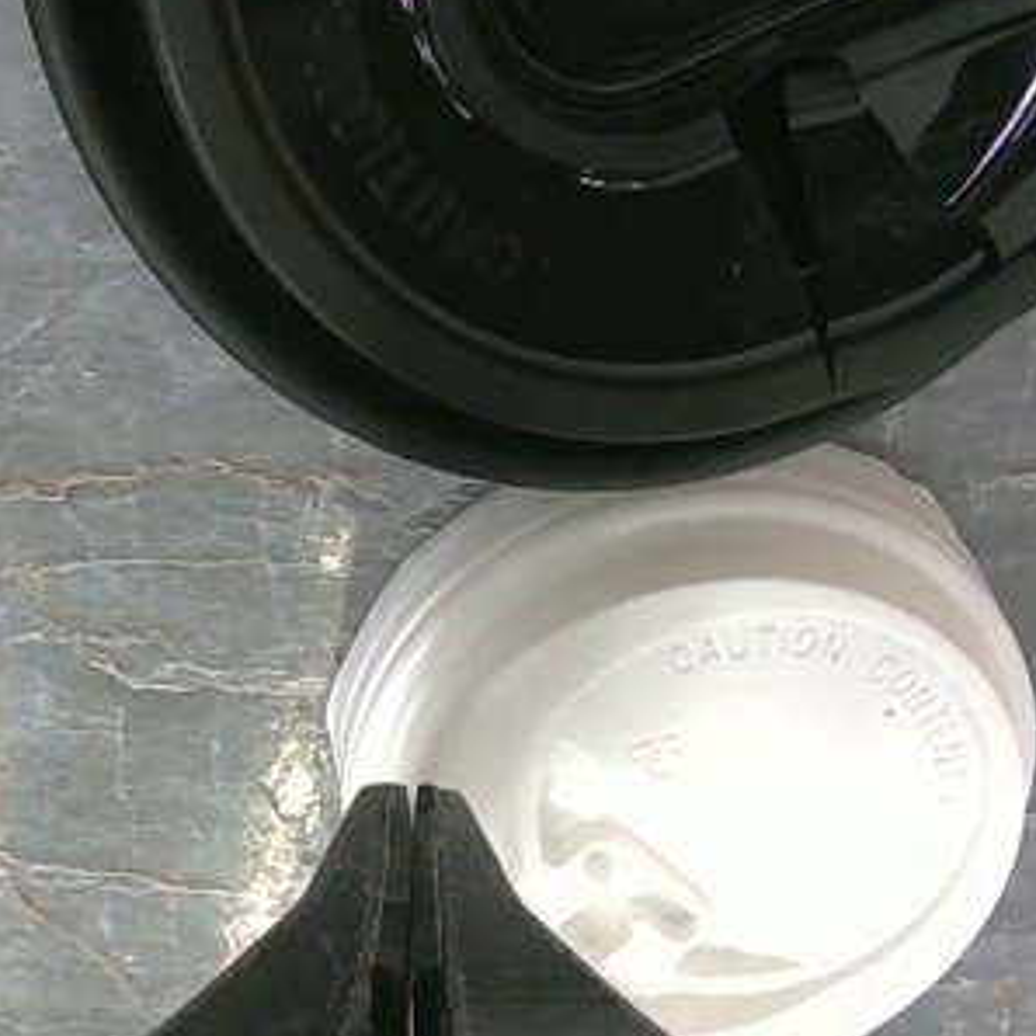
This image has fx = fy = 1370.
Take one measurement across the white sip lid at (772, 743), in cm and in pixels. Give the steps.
Actual span ≈ 8.3 cm
Edge pixels: (464, 514), (991, 906)
Span in the image = √((991 - 464)² + (906 - 514)²) = 657 px
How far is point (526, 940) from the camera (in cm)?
10.0
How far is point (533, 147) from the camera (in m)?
0.092
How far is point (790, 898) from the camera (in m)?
0.166
